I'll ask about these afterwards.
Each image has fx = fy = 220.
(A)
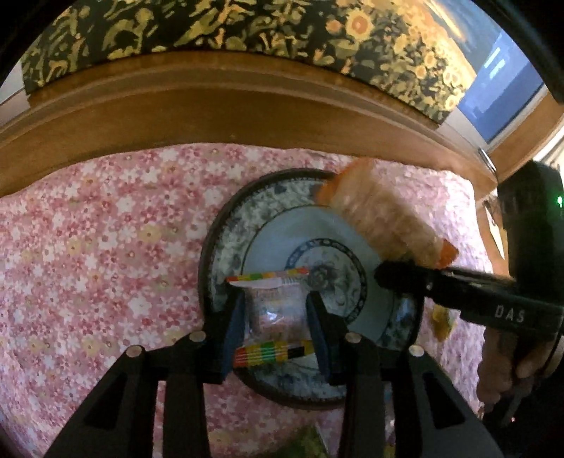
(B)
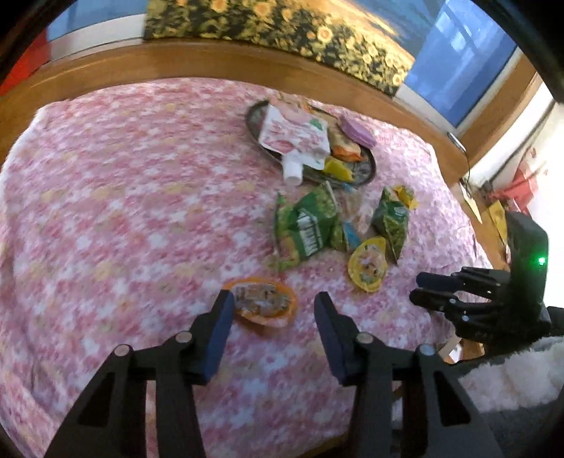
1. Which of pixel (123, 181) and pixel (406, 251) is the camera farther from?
Pixel (406, 251)
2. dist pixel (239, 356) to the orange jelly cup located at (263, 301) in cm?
3.6 cm
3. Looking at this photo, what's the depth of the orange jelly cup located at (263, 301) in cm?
12.5 cm
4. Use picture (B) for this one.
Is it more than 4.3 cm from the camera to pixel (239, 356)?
Yes
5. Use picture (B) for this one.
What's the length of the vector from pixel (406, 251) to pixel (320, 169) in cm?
13.4 cm
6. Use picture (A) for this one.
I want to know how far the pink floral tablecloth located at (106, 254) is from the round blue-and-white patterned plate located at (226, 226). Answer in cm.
8.1 cm
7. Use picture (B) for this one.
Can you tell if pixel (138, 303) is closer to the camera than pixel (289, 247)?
Yes
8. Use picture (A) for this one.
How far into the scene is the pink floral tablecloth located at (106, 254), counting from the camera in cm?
10.4 cm
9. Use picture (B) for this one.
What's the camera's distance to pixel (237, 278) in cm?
13.6 cm
